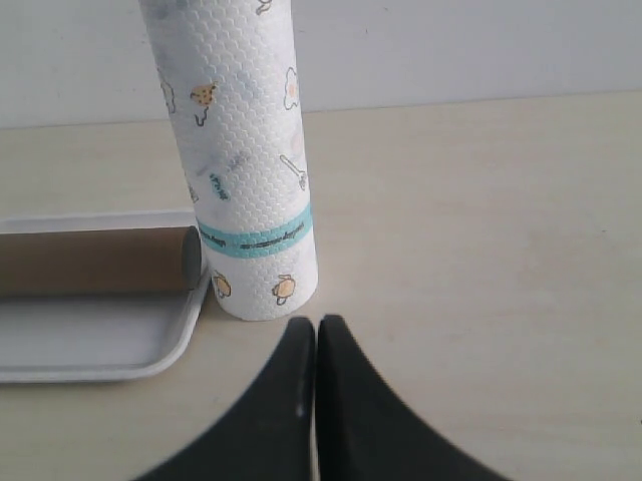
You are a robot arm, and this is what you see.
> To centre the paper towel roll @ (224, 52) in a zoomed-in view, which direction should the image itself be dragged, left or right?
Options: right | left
right
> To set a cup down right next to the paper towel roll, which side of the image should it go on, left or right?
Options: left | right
left
